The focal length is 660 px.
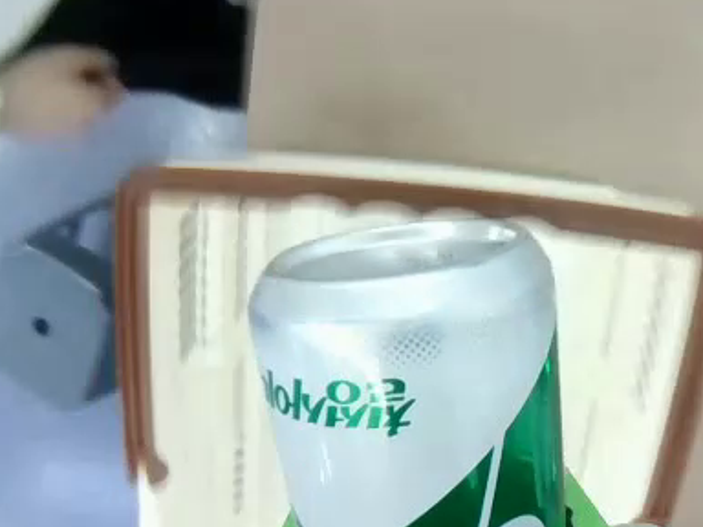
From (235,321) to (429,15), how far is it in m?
0.238

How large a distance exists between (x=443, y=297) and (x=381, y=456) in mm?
27

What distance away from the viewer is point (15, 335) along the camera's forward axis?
1178 millimetres

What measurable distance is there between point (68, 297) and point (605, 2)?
102.4 cm

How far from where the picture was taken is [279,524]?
19.66 inches

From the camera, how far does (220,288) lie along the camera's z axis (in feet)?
1.234

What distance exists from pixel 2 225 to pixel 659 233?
154.0cm

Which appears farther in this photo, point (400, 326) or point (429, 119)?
point (429, 119)

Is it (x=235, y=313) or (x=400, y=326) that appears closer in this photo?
(x=400, y=326)

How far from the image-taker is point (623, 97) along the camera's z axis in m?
0.415

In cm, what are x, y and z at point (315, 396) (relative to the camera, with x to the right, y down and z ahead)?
(-0.6, 2.0, 10.1)

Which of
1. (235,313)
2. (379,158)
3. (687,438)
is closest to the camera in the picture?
(687,438)

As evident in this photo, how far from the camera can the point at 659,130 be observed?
41.4cm

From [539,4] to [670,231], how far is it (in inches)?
9.51

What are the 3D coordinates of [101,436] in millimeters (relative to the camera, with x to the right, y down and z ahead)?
(-606, 401, 1483)

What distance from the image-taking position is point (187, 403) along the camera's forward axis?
0.335 metres

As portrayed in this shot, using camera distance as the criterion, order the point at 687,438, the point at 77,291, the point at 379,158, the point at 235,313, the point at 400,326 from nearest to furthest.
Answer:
the point at 400,326
the point at 687,438
the point at 235,313
the point at 379,158
the point at 77,291

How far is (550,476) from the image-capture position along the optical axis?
10.7cm

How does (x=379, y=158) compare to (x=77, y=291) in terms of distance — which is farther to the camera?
(x=77, y=291)

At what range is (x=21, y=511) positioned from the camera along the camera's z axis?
62.19 inches

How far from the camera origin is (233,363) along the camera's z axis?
41.1cm

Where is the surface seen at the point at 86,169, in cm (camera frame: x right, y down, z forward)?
(-58.3, -21.7, 138.6)

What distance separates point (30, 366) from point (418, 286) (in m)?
1.281
